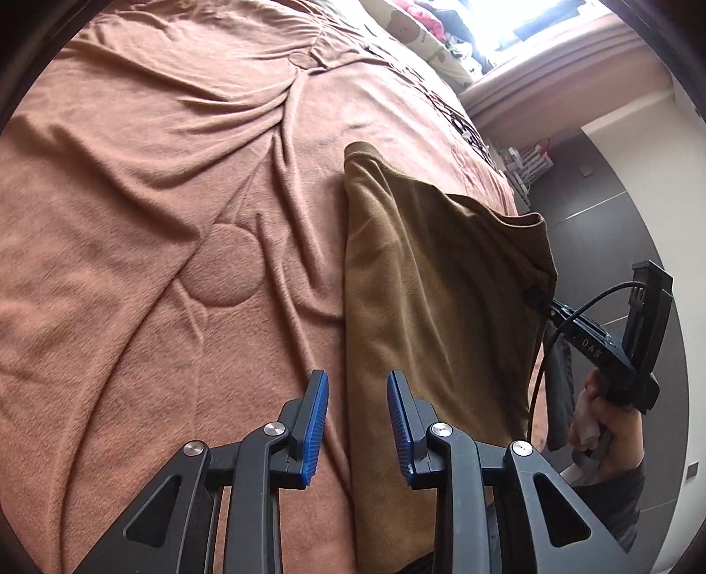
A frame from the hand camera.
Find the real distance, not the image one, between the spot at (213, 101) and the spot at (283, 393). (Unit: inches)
Around 9.5 inches, point to point.

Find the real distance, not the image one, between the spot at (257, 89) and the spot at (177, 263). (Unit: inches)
Around 8.8 inches, point to point.

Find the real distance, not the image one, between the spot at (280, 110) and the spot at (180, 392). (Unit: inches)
Around 10.4 inches, point to point.

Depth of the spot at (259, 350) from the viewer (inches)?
5.6 inches from the camera.

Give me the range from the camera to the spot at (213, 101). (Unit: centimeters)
16.1 centimeters from the camera.

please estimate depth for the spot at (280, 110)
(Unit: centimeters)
21.4 centimeters, roughly.

